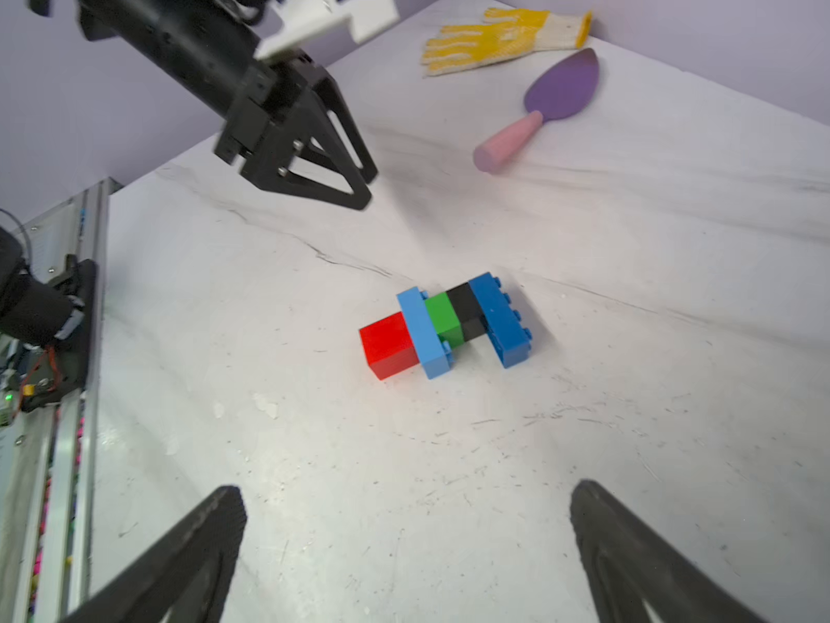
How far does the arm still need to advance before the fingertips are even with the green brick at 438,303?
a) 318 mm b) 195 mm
b)
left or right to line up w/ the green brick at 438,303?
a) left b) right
b)
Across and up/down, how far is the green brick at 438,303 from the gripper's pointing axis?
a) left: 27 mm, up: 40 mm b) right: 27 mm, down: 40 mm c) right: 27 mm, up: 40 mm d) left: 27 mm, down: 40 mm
b)
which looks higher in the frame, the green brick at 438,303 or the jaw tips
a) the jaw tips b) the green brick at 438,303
b)
